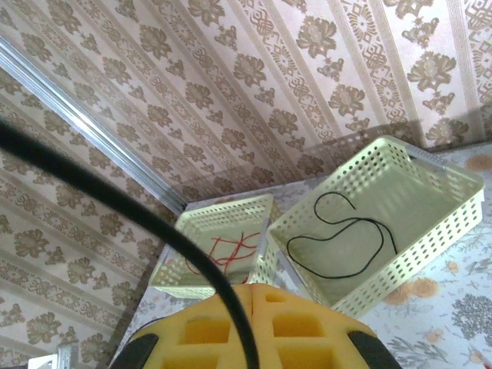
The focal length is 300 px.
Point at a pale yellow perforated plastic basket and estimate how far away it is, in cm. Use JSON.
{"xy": [427, 200], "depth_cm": 51.4}
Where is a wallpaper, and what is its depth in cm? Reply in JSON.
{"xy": [78, 263], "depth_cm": 75.6}
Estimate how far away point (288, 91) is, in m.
0.59
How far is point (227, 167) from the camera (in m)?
0.83
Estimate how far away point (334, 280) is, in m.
0.52
